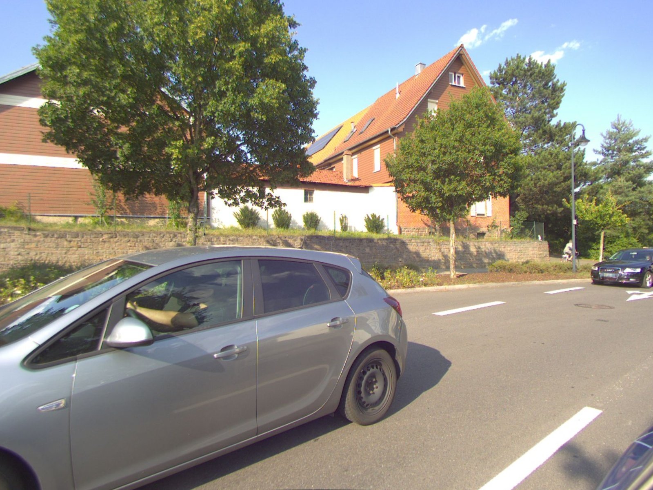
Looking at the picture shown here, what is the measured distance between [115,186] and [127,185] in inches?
12.0

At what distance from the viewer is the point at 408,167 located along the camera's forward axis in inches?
658

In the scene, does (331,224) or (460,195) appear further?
(331,224)

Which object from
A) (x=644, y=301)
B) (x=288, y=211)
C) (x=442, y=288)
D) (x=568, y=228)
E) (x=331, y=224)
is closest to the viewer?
(x=644, y=301)

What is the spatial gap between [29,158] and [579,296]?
22.3 metres

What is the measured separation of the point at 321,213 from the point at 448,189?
1066cm

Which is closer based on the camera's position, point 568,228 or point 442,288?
point 442,288

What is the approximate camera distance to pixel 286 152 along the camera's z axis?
1253 cm

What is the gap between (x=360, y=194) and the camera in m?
25.5

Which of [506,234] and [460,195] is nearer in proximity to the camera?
[460,195]

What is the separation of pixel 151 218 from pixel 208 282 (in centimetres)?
1918

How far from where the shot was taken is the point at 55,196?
1858 cm

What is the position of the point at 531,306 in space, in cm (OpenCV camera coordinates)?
(491, 142, 974)

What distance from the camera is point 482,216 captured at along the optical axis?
95.2 ft

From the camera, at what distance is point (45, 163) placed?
1842cm

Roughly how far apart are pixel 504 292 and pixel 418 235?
11.0 m

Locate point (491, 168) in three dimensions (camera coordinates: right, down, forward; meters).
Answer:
(5.97, -2.68, 14.73)

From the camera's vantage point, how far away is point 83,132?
352 inches

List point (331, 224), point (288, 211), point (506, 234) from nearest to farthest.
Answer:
point (288, 211), point (331, 224), point (506, 234)

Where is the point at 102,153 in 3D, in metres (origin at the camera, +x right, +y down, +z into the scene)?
(-5.21, -2.05, 9.33)

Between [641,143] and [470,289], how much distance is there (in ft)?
99.7

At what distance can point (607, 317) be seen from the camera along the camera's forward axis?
8.42 m

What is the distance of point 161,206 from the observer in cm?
2048
